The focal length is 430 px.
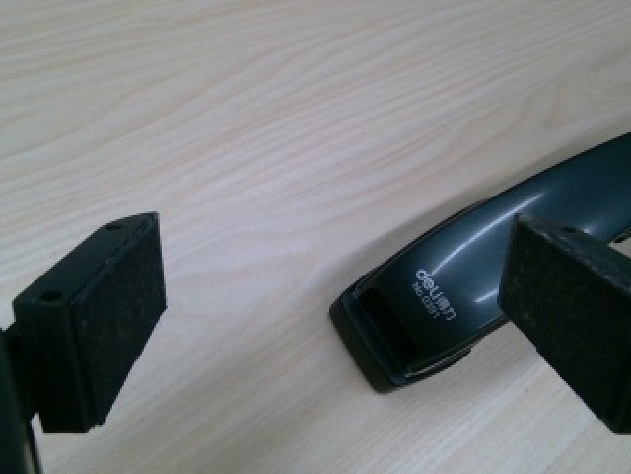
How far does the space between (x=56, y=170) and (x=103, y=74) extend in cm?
6.8

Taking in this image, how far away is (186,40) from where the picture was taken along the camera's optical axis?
260mm

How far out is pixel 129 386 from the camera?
0.162 m

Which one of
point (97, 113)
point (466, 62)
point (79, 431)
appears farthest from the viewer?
point (466, 62)

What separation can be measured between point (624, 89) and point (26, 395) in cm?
43.0

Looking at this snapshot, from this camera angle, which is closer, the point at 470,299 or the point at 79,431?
the point at 79,431

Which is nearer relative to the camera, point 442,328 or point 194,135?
point 442,328

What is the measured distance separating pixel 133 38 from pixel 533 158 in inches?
10.26

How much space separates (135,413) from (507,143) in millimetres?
262

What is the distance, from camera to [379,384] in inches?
7.07

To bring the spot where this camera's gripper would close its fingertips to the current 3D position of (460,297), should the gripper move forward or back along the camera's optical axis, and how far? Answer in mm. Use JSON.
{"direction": "forward", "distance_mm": 49}

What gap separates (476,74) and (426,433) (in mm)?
250

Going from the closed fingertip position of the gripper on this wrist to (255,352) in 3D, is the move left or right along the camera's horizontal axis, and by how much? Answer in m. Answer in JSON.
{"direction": "left", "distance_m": 0.032}

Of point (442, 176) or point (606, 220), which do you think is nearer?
point (606, 220)

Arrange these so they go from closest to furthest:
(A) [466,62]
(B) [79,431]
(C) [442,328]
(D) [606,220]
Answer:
1. (B) [79,431]
2. (C) [442,328]
3. (D) [606,220]
4. (A) [466,62]

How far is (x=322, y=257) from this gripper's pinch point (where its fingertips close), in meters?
0.096

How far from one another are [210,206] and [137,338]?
12.7 centimetres

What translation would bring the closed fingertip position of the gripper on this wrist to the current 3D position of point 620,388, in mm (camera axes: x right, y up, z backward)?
(44, -19, 40)

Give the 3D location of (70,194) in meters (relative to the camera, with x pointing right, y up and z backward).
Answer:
(-0.114, 0.020, -0.194)

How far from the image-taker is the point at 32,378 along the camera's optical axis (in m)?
0.067

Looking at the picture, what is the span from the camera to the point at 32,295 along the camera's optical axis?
0.219ft

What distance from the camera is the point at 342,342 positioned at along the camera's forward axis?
190mm

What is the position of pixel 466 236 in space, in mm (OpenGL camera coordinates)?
(59, 0, -170)

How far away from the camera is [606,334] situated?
0.074 m

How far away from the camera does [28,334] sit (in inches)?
2.59

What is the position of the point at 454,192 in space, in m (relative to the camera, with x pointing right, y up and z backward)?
(0.080, 0.026, -0.249)

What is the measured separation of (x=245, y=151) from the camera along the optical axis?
0.229 meters
